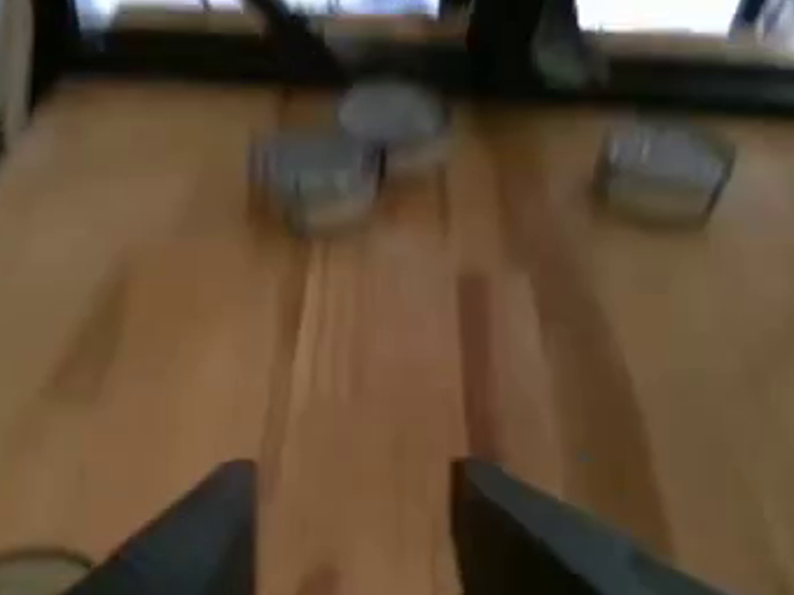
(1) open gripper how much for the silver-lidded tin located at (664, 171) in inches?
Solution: To grasp the silver-lidded tin located at (664, 171), the gripper must open about 2.9 inches.
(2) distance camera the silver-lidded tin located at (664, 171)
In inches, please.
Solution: Relative to the camera, the silver-lidded tin located at (664, 171) sits at a depth of 18.8 inches.
